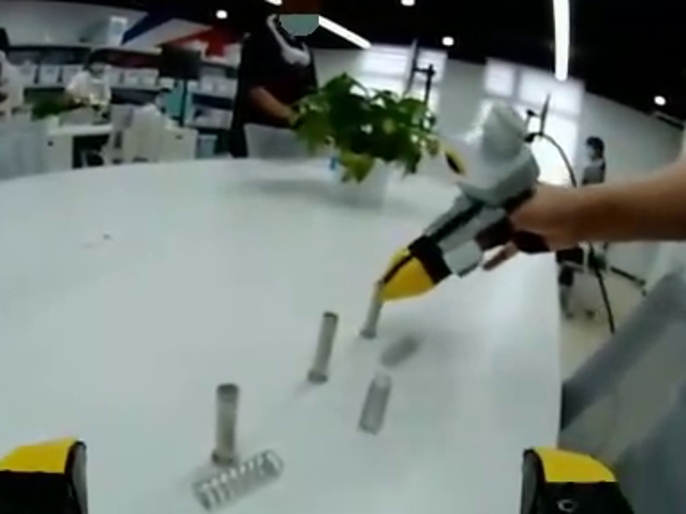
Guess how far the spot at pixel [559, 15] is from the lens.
Approximately 2.63 meters.

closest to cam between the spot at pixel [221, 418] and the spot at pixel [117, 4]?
The nearer one is the spot at pixel [221, 418].

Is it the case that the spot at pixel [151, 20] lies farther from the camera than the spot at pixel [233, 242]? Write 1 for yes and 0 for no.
1

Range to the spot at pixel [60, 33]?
Somewhere near 2.98 meters.

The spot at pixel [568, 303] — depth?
The depth is 2.93 meters.

